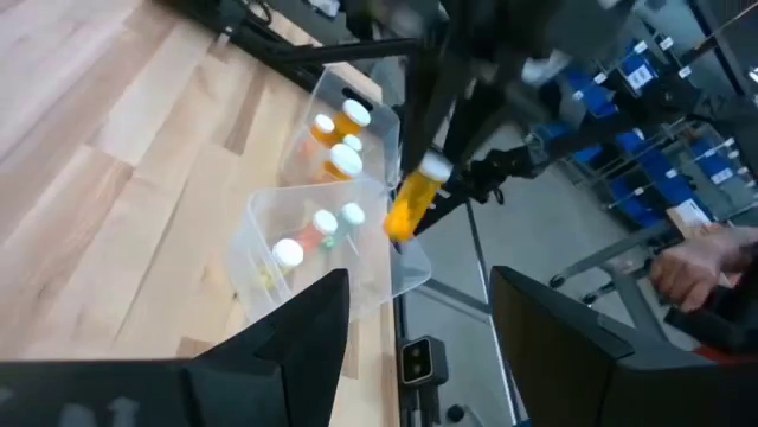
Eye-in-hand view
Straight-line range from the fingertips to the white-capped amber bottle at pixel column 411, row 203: 16 centimeters.
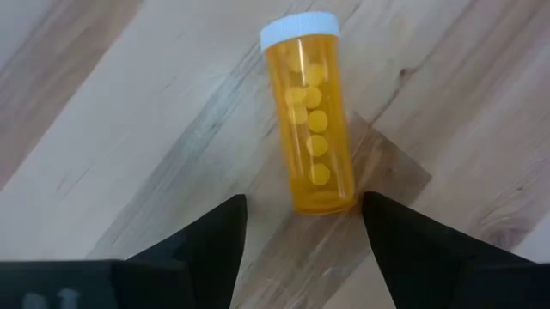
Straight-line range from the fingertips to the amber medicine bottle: 3 centimeters.
